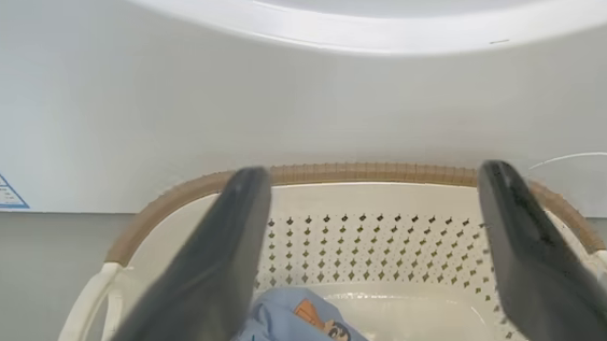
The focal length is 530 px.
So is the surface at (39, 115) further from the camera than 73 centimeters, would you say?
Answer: No
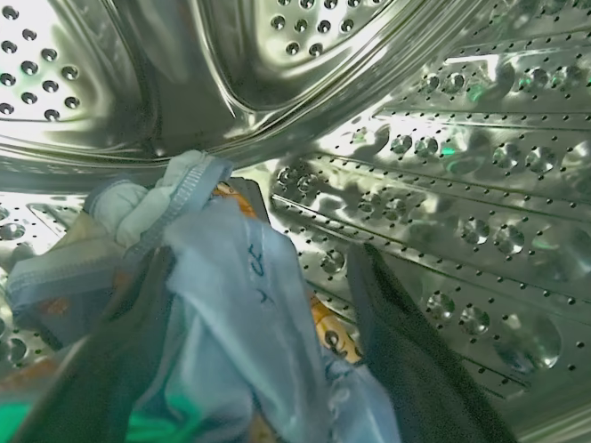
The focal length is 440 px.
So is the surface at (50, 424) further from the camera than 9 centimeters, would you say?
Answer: No
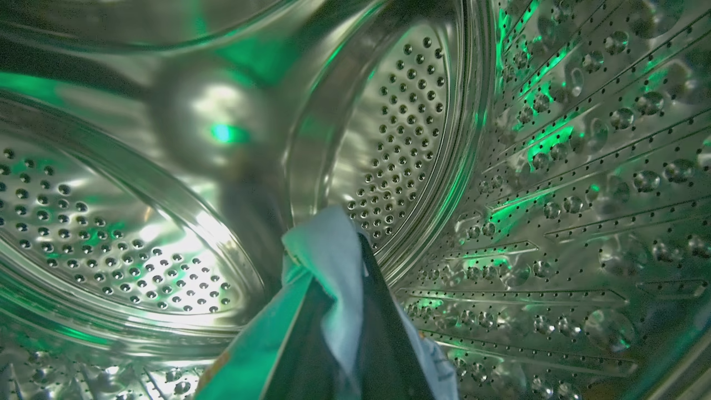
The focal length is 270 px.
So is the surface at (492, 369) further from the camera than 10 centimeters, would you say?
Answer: Yes
